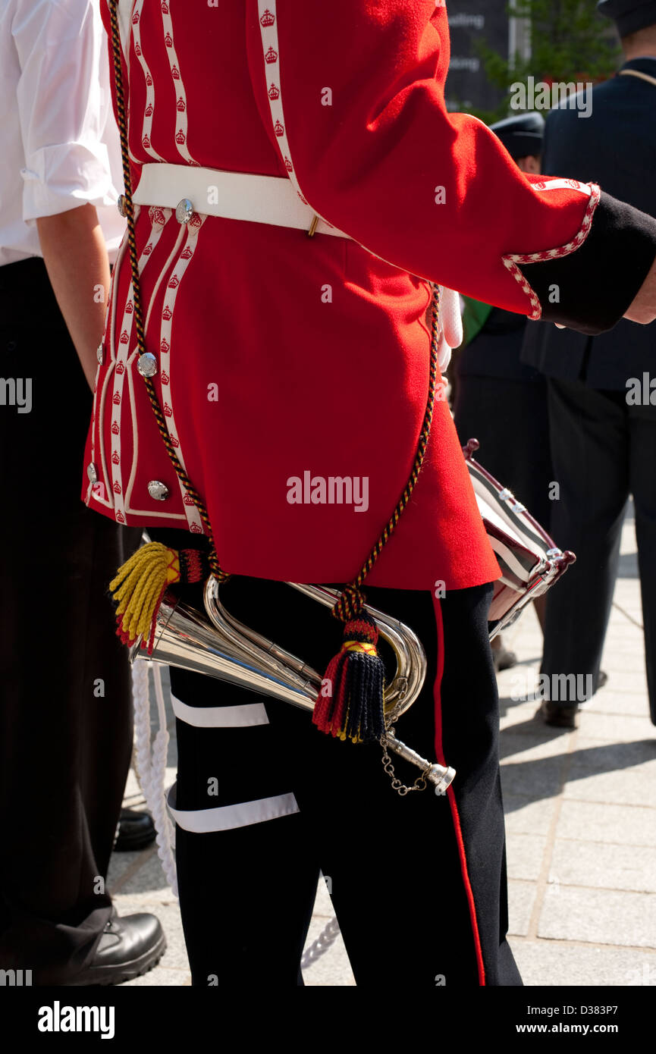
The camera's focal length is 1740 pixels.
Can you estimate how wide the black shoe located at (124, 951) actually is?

0.09 m or so.

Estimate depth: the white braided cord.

2.18 m or so.

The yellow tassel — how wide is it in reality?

It's about 0.06 m across.

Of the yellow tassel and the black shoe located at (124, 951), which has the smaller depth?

The yellow tassel, I think.

